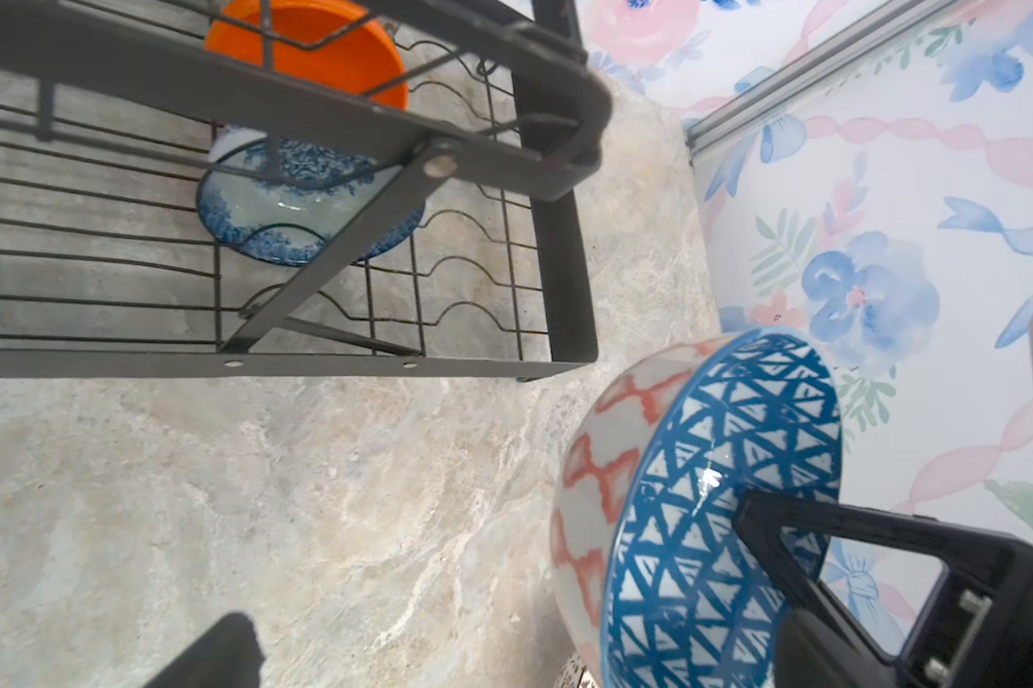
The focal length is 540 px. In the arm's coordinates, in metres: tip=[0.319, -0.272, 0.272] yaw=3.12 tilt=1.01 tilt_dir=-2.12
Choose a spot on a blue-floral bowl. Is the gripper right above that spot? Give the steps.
Blue-floral bowl: at (274, 223)
Going straight down, the gripper lands at: (197, 583)
Offset right in the image ≈ 0.003 m
Offset up in the image ≈ 0.191 m
Image right, in the arm's axes = (cos(yaw), sin(yaw)) = (cos(3.12), sin(3.12)) = (-1.000, 0.022)
Image up, in the arm's axes = (-sin(yaw), cos(yaw)) = (-0.022, -1.000)
Move = offset right × image right + offset up × image up = 0.003 × (-1.000, 0.022) + 0.191 × (-0.022, -1.000) = (-0.007, -0.191) m
Goal = tip + move = (0.319, -0.272) + (-0.007, -0.191) = (0.312, -0.463) m
Length of the move = √((-0.007)² + (-0.191)²) = 0.191 m
Lined up (within 0.02 m)? 0.191 ≥ 0.02, so no
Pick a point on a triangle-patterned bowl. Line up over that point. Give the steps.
Triangle-patterned bowl: at (719, 420)
Going straight down, the gripper lands at: (197, 583)
Offset right in the image ≈ 0.119 m
Offset up in the image ≈ 0.057 m
Image right, in the arm's axes = (cos(yaw), sin(yaw)) = (cos(3.12), sin(3.12)) = (-1.000, 0.022)
Image up, in the arm's axes = (-sin(yaw), cos(yaw)) = (-0.022, -1.000)
Move = offset right × image right + offset up × image up = 0.119 × (-1.000, 0.022) + 0.057 × (-0.022, -1.000) = (-0.120, -0.054) m
Goal = tip + move = (0.319, -0.272) + (-0.120, -0.054) = (0.199, -0.326) m
Length of the move = √((-0.120)² + (-0.054)²) = 0.132 m
Already lined up (within 0.02 m)? 0.132 ≥ 0.02, so no
